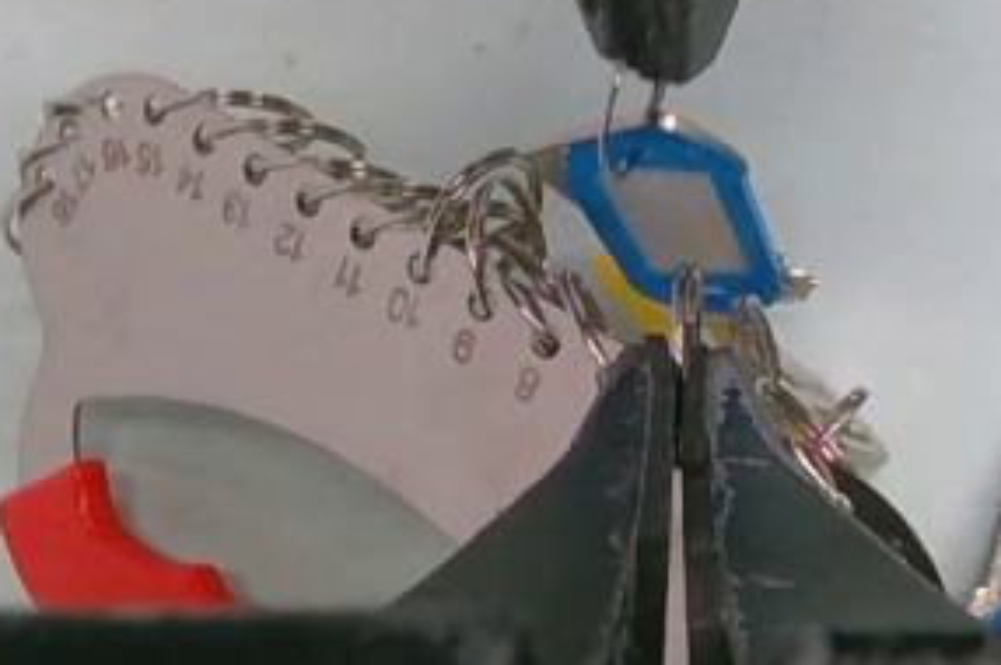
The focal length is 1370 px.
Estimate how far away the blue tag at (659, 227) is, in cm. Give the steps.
Actual size ≈ 1.9 cm
Endpoints: (608, 248), (751, 192)
Size in the image = √((751 − 608)² + (248 − 192)²) = 154 px
Depth = focal length × actual size / size in the image = 1370 × 1.9 / 154 = 16.9 cm
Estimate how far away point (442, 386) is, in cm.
17.1
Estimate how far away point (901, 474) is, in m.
0.203
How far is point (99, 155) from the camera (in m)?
0.190
